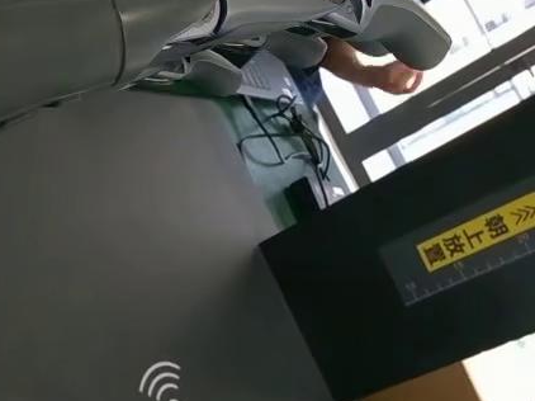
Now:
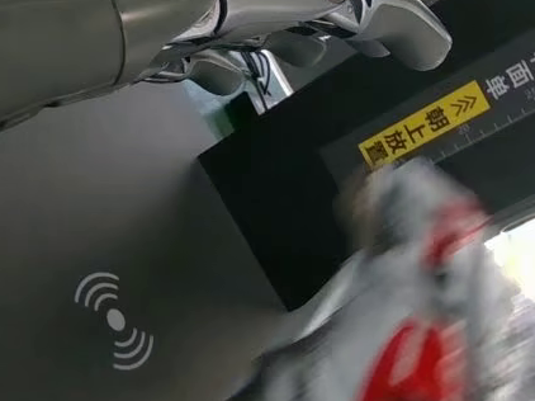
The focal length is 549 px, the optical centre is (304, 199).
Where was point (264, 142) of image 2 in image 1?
[324, 236]
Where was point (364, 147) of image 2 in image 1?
[422, 249]
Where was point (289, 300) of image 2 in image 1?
[339, 396]
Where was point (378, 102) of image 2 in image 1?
[438, 205]
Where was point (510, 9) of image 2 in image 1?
out of view
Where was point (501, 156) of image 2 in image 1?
out of view
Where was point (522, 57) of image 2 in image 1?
out of view
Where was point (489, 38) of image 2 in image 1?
out of view
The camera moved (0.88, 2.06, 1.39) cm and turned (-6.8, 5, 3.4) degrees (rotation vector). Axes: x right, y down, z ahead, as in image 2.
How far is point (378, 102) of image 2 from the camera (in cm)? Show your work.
Match in image 1: (438, 205)
Lens distortion: small
With the camera's turn undone = (438, 205) rotated by (6.8, -5, -3.4) degrees = (387, 134)
Parallax in y = 134 - 102 = 32 px
Pixels from centre = 134 - 199 = -65 px
Depth = (focal length * move down - pixels from centre * move ahead) / parallax = (549 * 2.06 - (-65) * 1.39) / 32 = (1130.94 - (-90.35)) / 32 = 1221.29 / 32 = 38.2 cm
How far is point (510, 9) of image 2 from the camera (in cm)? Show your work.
Match in image 1: out of view, so can't triangulate
Estimated depth ≈ 35.2 cm
